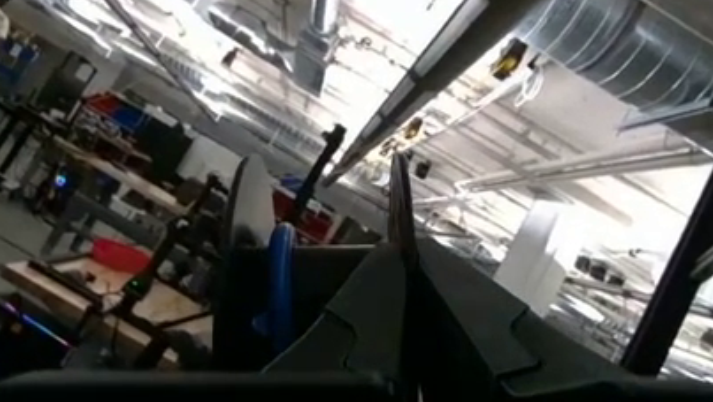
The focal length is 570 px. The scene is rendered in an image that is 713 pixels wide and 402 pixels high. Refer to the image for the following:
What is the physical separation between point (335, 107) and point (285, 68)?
64.1cm

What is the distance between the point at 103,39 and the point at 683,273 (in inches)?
240.44

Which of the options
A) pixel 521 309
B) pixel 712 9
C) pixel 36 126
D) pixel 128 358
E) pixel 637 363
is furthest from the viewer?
pixel 36 126

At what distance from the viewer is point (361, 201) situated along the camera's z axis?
5.725 meters

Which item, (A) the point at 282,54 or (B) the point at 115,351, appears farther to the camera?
(A) the point at 282,54

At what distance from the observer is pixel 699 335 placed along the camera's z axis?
5182 mm

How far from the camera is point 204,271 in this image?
3.221 meters

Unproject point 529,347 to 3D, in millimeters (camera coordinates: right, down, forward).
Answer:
(19, 16, 65)

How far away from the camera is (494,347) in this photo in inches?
2.59

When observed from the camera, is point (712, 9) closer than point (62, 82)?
Yes

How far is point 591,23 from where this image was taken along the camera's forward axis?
99.57 inches

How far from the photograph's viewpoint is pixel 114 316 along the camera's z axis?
2.139 meters

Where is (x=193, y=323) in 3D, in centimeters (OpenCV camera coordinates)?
(-72.6, 54.0, 257.9)

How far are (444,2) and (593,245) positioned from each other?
336.8cm

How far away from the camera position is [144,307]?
2.421 metres

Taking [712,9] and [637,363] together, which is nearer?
[637,363]

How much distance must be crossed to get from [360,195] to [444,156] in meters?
0.963

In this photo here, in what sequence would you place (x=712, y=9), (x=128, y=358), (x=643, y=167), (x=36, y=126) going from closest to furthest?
(x=128, y=358) → (x=712, y=9) → (x=643, y=167) → (x=36, y=126)

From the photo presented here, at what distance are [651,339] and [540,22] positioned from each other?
86.49 inches

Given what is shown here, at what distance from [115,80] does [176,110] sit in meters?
0.680

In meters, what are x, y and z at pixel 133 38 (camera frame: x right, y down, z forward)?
(-2.299, -1.679, 5.776)

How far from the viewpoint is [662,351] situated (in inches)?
28.02

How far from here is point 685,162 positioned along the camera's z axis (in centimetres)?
334.1
